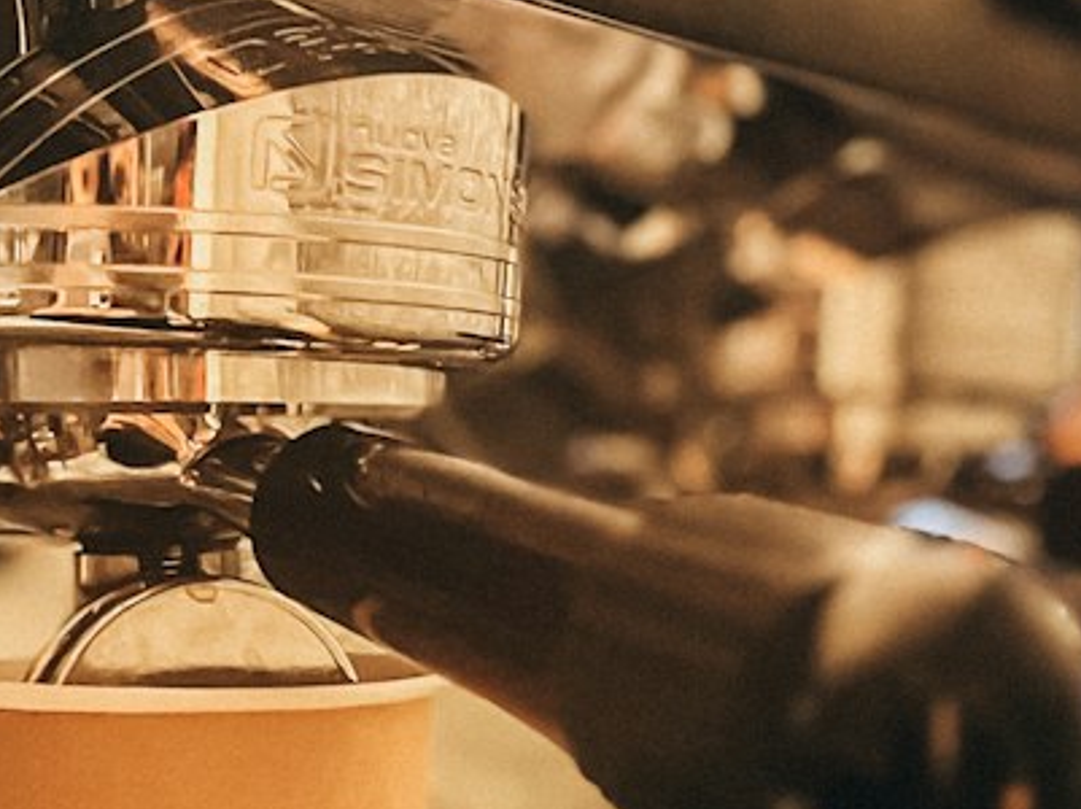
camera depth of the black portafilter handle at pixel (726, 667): 0.334 m.
